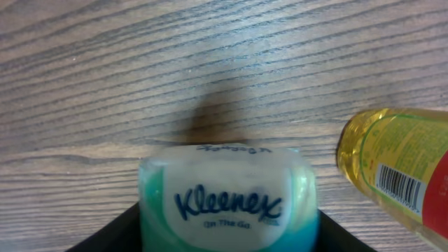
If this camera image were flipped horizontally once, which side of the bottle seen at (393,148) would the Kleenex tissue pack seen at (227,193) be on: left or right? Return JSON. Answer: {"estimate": "right"}
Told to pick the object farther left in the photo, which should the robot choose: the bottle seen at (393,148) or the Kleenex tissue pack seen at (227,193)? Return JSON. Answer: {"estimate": "the Kleenex tissue pack"}
